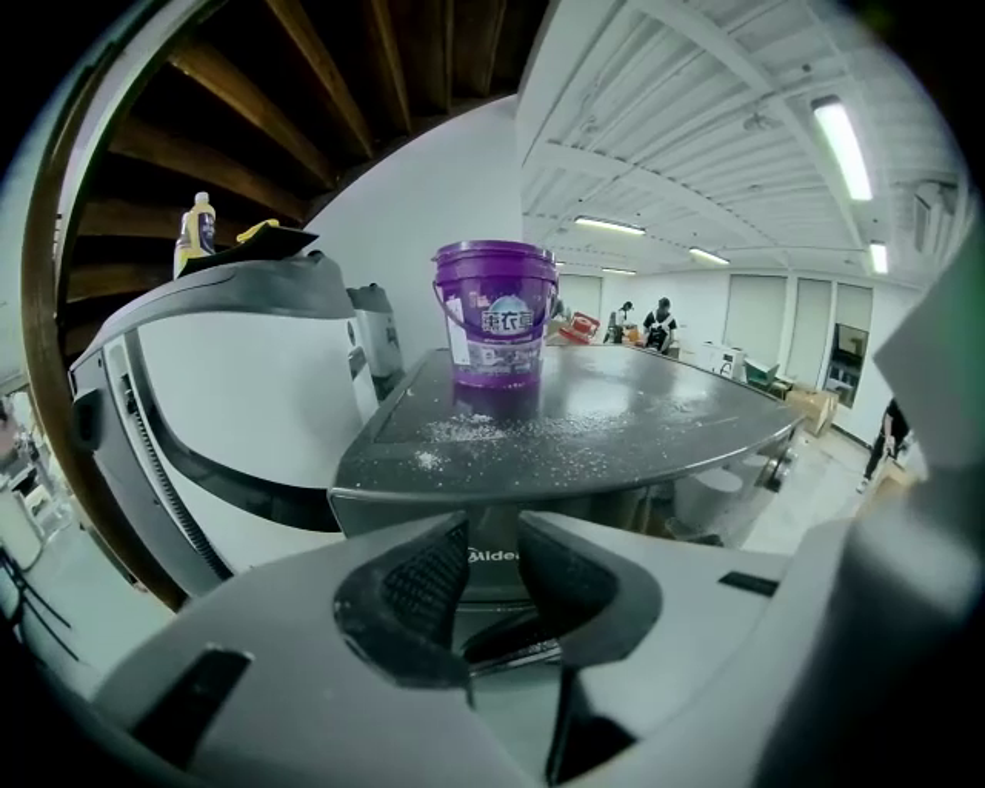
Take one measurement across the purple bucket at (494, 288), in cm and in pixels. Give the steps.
True size ≈ 13.2 cm
Edge pixels: (445, 313), (548, 313)
Size in the image = 548 - 445 = 103 px
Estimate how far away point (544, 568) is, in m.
0.08
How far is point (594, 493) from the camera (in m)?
0.13
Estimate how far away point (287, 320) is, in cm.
25.6
